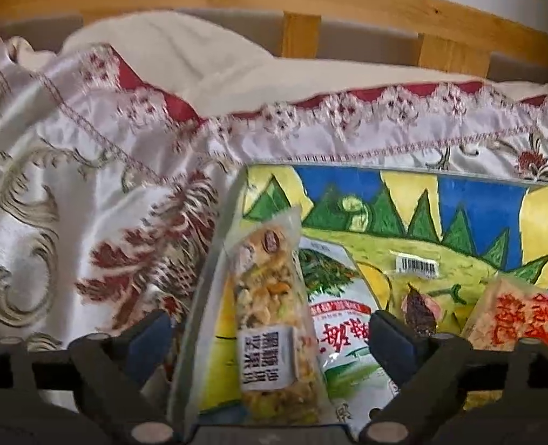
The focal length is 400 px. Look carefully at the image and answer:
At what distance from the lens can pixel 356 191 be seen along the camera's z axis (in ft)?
1.126

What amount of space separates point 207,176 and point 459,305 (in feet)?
0.763

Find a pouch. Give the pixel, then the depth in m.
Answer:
(338,320), 0.222 m

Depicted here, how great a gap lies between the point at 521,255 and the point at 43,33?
0.601 metres

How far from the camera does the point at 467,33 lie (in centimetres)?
47.1

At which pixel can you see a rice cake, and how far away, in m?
[527,315], 0.202 m

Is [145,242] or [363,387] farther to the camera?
[145,242]

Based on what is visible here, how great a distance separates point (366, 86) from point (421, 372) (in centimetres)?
39.6

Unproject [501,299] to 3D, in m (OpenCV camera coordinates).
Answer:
(0.140, 0.048, 0.215)

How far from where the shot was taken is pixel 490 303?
0.702 feet

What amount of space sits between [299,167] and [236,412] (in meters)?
0.218

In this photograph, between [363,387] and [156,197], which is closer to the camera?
[363,387]

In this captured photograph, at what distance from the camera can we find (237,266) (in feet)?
0.778

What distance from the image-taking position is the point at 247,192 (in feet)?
1.134

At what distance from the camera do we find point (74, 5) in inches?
16.21

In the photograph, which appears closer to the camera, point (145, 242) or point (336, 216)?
point (145, 242)

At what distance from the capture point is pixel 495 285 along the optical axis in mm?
225

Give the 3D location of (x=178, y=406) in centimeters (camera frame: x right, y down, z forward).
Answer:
(-4.6, 9.0, 17.6)

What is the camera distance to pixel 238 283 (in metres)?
0.227

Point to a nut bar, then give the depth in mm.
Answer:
(273, 320), 195 mm
